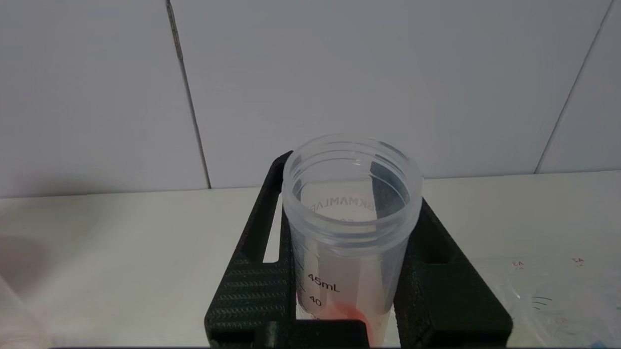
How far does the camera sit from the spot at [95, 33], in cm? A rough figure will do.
Approx. 28 centimetres
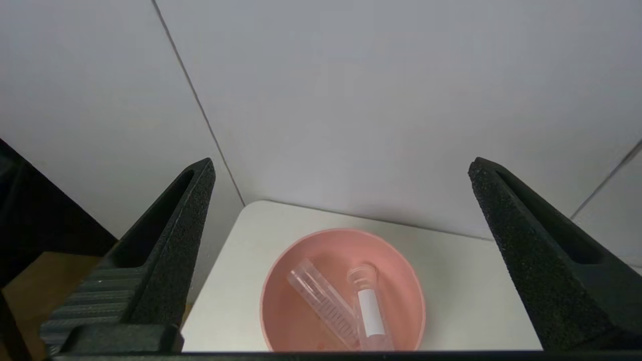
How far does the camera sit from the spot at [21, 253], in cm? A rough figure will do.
Approx. 74 centimetres
